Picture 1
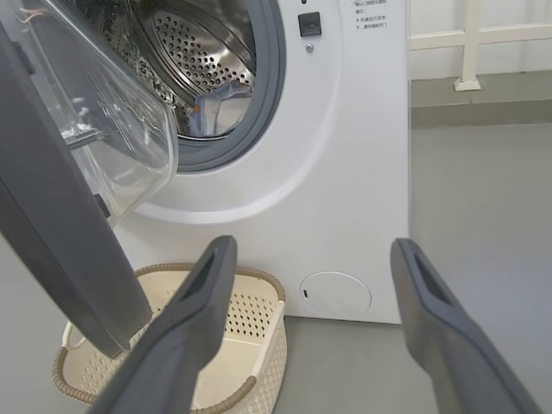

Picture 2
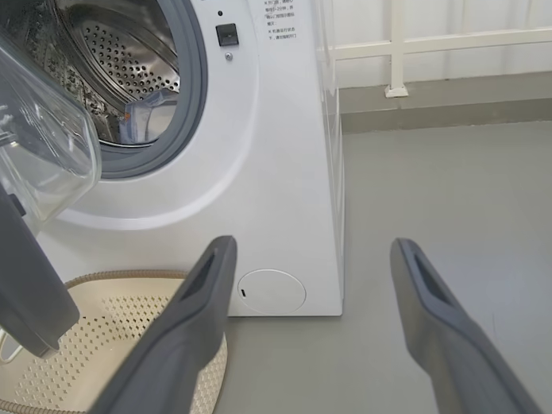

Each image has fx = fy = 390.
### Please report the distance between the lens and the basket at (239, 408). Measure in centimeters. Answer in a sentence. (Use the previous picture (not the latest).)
Looking through the camera, the basket at (239, 408) is about 42.0 cm away.

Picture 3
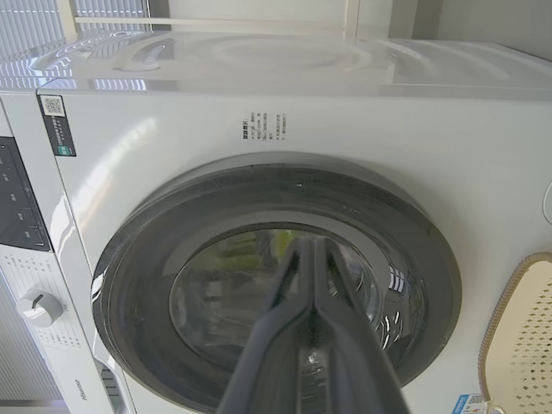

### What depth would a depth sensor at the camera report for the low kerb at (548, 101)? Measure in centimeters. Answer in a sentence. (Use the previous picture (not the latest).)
The distance between the lens and the low kerb at (548, 101) is 99.3 cm.

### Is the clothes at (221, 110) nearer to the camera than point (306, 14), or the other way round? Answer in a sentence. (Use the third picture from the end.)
Of point (306, 14) and the clothes at (221, 110), the lower depth value goes to point (306, 14).

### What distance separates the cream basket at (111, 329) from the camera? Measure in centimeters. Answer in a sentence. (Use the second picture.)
The cream basket at (111, 329) lies at roughly 64.8 cm from the camera.

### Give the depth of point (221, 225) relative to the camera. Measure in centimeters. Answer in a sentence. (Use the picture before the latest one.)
Point (221, 225) lies at roughly 52.7 cm from the camera.

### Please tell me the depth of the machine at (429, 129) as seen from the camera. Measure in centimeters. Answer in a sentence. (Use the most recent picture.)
The machine at (429, 129) appears at a camera distance of 38.7 cm.

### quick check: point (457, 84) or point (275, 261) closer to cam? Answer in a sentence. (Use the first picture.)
Looking at point (457, 84) and point (275, 261), the camera sits closer to point (275, 261).

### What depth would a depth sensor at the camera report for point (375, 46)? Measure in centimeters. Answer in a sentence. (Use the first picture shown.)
Point (375, 46) is at a depth of 34.8 cm.

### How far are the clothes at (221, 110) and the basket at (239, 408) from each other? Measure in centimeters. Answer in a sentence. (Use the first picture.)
The distance from the clothes at (221, 110) to the basket at (239, 408) is 40.3 cm.

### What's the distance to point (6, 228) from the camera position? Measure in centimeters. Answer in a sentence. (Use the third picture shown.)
Seen from the camera, point (6, 228) lies at a depth of 47.5 cm.

